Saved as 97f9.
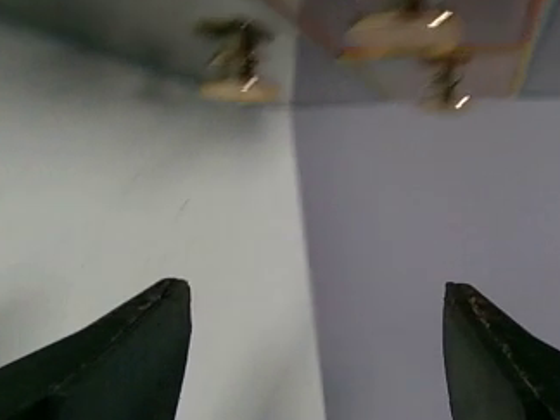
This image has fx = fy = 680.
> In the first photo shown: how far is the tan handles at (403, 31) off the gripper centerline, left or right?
0.9 in right
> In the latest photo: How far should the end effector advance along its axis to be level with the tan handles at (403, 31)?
2.6 in
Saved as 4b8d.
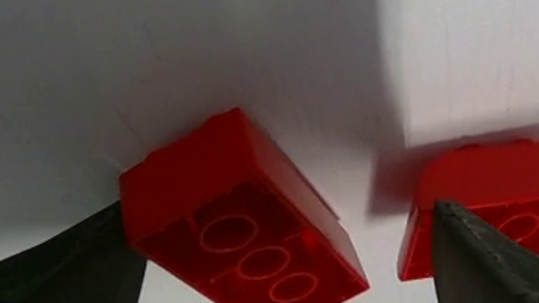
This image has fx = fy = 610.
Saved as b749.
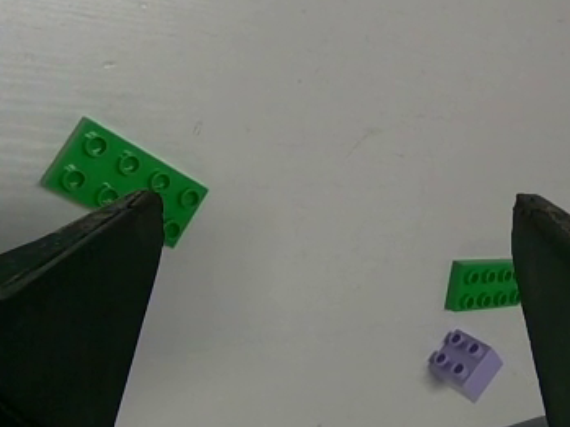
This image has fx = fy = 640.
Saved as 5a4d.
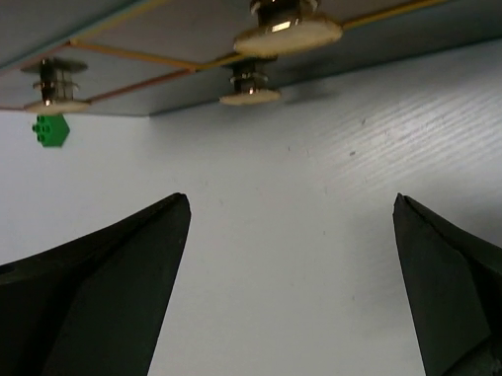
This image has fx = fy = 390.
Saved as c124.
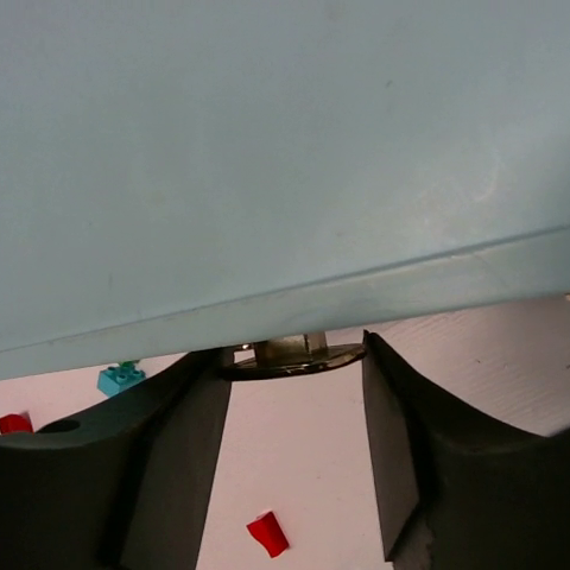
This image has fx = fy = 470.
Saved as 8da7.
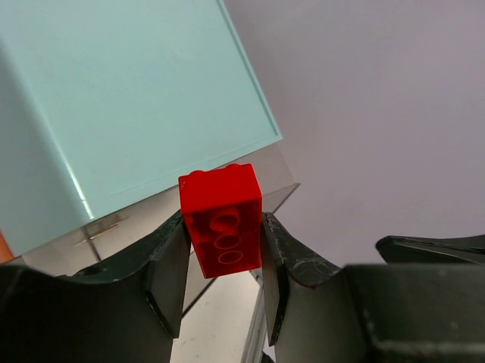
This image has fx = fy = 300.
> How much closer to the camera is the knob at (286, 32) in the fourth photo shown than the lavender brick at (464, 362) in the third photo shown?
10.5 in
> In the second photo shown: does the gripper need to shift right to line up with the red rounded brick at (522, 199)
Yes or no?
yes
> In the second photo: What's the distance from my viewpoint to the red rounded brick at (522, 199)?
6.1 in
